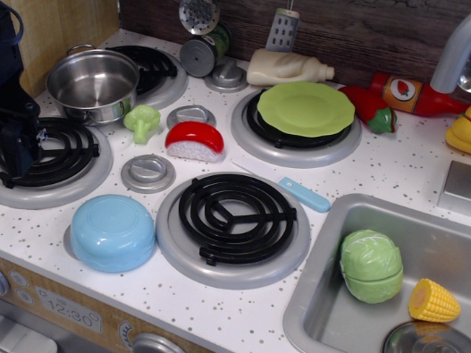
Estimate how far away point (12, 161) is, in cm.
38.1
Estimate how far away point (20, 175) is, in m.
0.393
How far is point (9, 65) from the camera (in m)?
0.363
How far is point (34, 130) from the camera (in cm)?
36.1
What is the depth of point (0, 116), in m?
0.372
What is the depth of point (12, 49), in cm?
35.9
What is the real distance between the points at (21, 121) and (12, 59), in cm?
4.3
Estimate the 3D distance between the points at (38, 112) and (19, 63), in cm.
4.7
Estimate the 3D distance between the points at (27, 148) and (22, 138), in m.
0.026
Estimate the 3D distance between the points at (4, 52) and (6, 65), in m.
0.010
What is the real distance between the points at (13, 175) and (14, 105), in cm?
6.3
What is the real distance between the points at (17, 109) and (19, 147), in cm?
2.9
